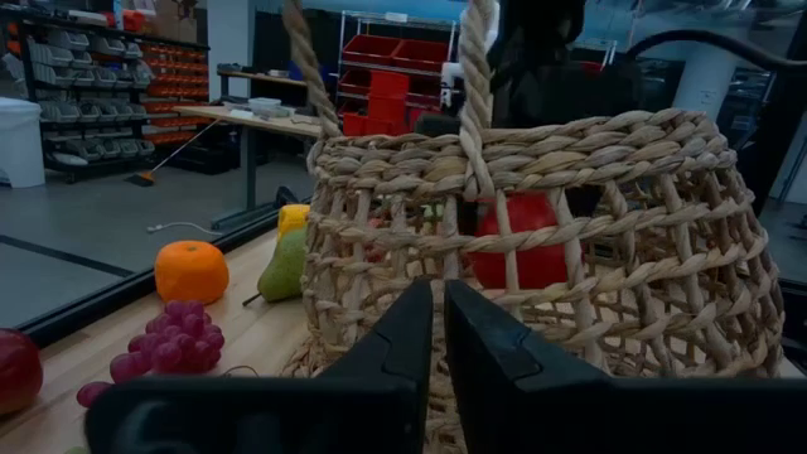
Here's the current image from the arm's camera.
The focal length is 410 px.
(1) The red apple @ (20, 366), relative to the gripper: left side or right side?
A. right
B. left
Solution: B.
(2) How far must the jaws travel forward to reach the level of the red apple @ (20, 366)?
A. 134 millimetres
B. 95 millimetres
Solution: A.
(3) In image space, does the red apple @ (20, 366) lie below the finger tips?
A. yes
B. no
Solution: A.
